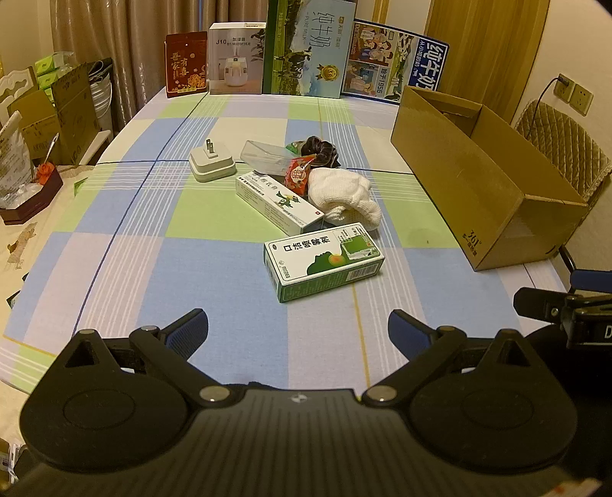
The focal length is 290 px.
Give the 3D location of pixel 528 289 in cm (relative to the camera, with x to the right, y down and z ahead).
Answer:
(15.0, 3.1, 14.0)

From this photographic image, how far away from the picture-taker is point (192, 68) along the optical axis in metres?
0.587

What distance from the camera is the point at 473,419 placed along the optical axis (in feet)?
0.144

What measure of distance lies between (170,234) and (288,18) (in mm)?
555

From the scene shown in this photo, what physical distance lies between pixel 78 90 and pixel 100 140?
0.994 ft

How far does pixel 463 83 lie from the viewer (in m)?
0.748

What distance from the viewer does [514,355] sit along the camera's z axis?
69 mm

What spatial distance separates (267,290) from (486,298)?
0.275m

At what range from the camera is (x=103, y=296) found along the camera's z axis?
0.253 metres

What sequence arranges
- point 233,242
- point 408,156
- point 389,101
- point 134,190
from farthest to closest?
point 389,101, point 408,156, point 134,190, point 233,242

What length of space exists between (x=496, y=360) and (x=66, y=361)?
0.426 feet

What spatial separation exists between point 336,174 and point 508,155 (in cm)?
39.4

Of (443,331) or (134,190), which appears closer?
(443,331)

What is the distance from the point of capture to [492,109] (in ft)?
2.700

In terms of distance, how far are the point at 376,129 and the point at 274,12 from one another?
370 mm

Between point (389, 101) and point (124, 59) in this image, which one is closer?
point (389, 101)

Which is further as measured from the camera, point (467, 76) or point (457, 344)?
point (467, 76)

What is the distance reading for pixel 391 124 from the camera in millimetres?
622

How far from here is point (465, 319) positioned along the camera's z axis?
28.3cm

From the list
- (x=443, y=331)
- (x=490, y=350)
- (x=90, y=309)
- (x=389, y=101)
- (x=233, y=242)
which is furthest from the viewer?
(x=389, y=101)

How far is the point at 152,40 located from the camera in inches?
45.26

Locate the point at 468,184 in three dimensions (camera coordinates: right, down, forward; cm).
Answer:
(23.0, -7.9, 33.3)

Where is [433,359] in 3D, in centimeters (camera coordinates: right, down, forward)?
(4.0, 3.5, 7.3)
